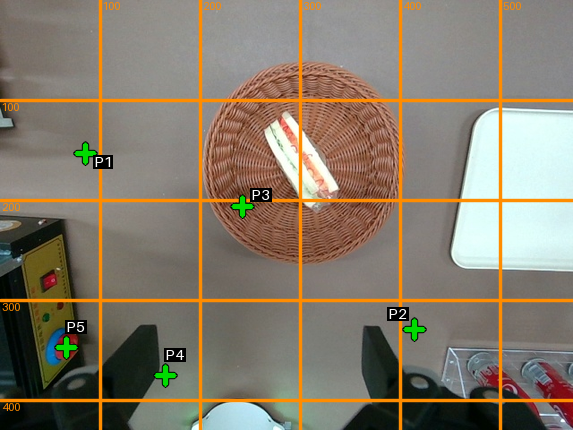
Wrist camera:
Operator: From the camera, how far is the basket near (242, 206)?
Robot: 0.558 meters, roughly.
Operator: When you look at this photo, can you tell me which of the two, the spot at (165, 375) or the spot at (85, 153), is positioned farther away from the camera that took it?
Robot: That would be the spot at (165, 375).
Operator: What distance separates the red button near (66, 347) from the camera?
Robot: 0.590 meters.
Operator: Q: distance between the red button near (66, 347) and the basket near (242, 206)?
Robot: About 0.389 meters.
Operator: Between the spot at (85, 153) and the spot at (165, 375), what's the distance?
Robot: Roughly 0.439 meters.
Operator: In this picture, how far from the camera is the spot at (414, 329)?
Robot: 0.646 meters or so.
